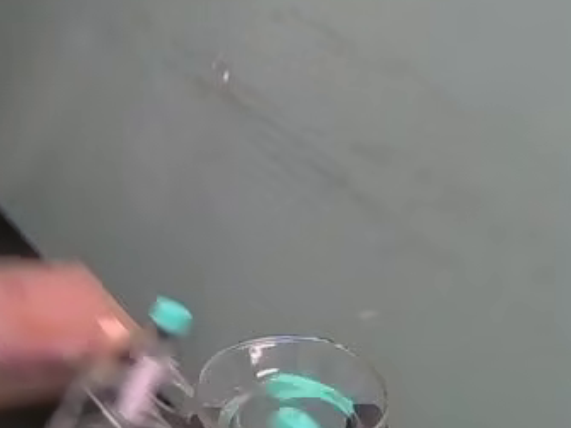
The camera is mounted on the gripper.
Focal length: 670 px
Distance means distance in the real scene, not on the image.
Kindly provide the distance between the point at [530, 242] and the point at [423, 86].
194 mm.
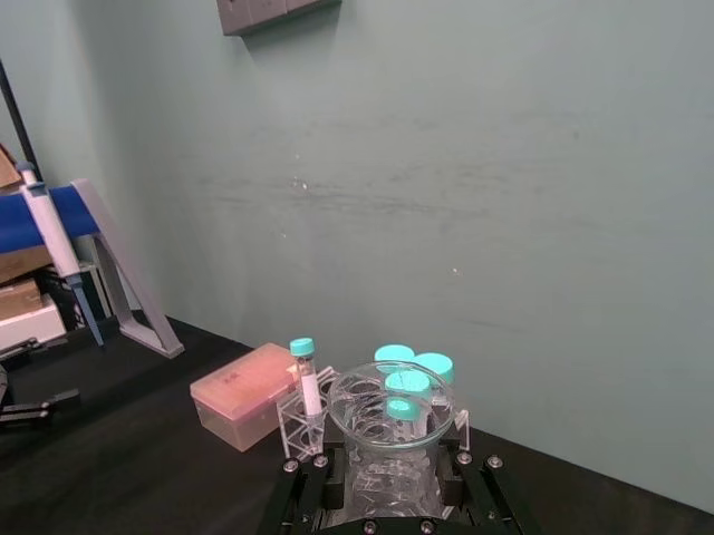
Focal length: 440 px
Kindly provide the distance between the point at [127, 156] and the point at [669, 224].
1312 mm.
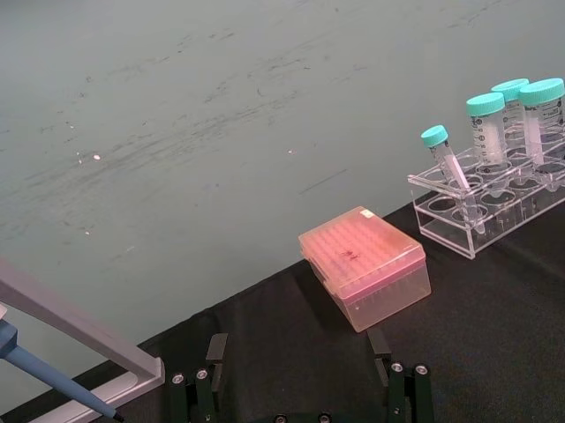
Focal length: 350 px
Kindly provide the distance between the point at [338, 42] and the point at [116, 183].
483 mm.
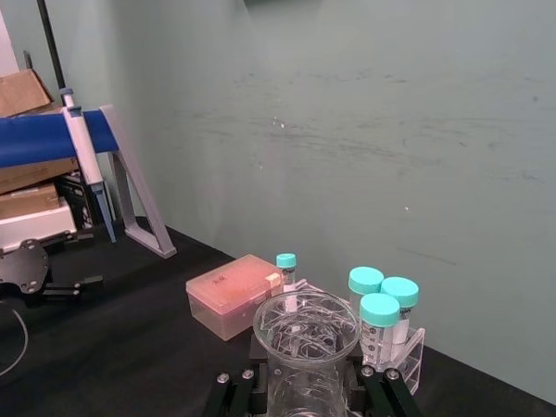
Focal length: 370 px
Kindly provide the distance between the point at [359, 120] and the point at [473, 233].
297 mm.
